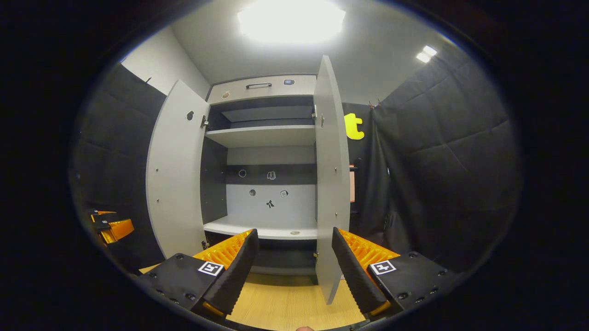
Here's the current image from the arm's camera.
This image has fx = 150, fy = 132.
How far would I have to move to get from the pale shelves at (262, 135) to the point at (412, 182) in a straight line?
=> It's about 95.7 centimeters.
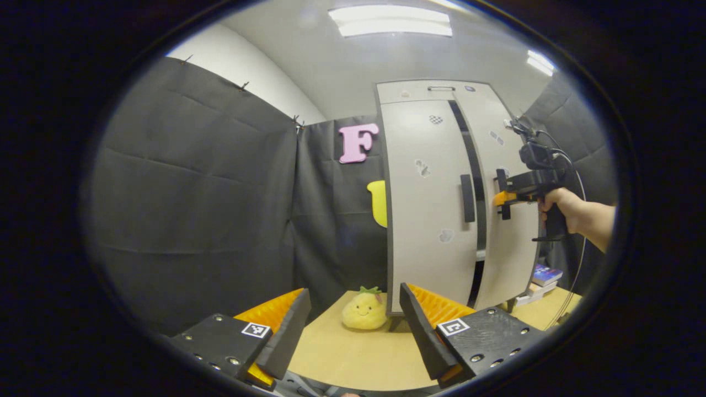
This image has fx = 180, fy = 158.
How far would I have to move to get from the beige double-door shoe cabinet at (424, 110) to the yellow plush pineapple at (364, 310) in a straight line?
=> It's about 86.2 centimeters.
